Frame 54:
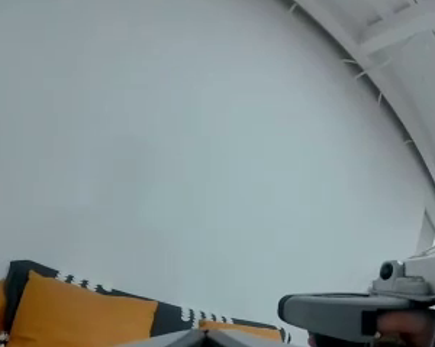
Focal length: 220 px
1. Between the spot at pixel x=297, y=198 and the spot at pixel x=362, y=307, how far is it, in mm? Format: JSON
{"result_mm": 1265}
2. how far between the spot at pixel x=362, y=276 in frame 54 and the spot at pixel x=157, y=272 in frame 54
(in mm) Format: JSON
{"result_mm": 1744}
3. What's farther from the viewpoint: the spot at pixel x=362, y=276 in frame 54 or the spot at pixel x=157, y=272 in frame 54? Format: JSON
{"result": "spot at pixel x=362, y=276 in frame 54"}
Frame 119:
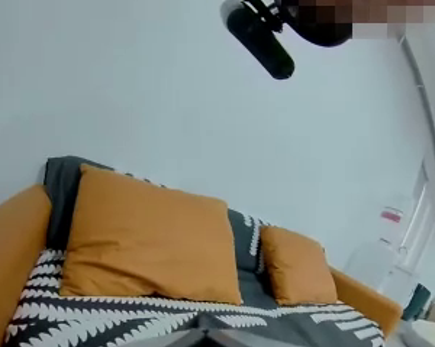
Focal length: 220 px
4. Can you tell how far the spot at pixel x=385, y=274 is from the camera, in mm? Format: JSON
{"result_mm": 1478}
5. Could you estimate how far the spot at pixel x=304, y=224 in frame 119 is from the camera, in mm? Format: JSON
{"result_mm": 1302}
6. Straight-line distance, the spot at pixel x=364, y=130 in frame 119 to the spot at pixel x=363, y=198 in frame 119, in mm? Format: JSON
{"result_mm": 555}
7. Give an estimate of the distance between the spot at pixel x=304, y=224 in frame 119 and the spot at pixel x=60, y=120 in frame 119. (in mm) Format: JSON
{"result_mm": 1358}
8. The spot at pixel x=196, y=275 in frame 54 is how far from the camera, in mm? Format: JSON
{"result_mm": 1010}
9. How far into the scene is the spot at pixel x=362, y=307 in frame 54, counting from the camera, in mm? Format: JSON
{"result_mm": 133}
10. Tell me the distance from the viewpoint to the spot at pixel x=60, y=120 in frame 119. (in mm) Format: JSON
{"result_mm": 646}
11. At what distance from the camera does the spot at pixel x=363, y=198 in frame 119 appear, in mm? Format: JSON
{"result_mm": 1651}
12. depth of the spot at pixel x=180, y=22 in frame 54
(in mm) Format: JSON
{"result_mm": 1166}
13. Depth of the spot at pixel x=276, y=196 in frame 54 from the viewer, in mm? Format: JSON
{"result_mm": 1267}
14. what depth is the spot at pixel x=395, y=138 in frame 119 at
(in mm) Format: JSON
{"result_mm": 1864}
